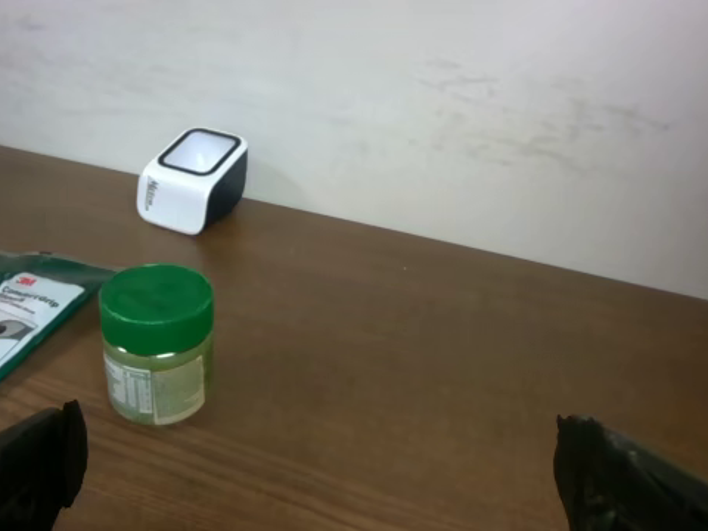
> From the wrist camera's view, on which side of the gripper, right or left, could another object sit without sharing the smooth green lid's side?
Right
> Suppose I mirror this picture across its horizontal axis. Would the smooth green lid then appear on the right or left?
Left
